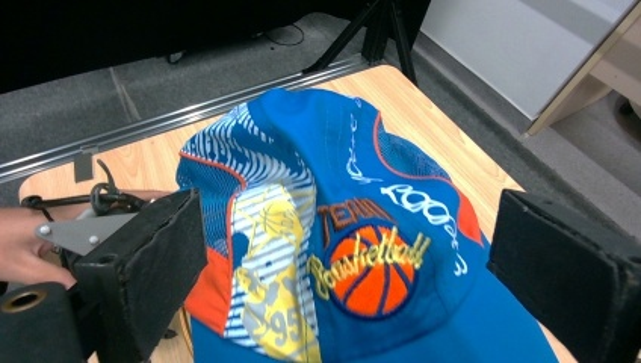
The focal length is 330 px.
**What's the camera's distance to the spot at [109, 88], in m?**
about 1.379 m

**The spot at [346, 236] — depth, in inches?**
about 4.3 in

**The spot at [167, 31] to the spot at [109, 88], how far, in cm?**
about 34.5 cm

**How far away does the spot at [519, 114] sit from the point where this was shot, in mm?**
about 1418 mm

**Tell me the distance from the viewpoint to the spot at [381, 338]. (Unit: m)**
about 0.115 m

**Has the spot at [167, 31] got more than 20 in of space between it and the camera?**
yes

